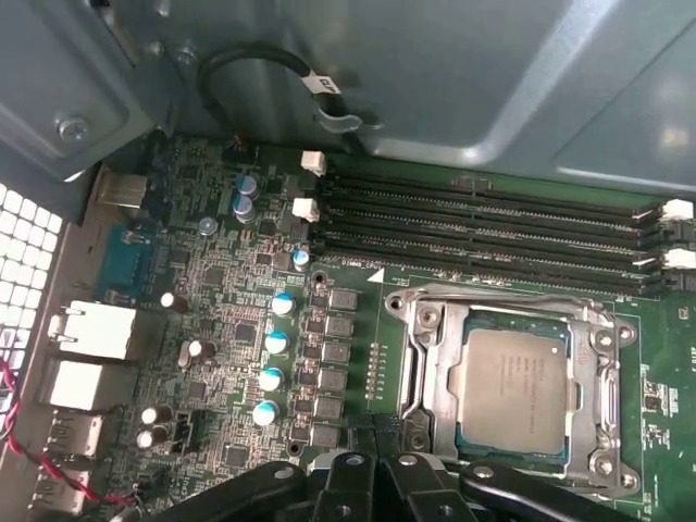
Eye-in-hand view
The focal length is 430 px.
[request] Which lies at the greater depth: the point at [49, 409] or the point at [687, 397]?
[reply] the point at [687, 397]
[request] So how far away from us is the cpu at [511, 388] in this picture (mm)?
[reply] 163 millimetres
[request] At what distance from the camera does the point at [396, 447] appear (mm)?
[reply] 127 millimetres
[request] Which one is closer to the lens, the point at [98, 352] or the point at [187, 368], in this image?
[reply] the point at [98, 352]
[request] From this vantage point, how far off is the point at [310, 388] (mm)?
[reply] 168 millimetres
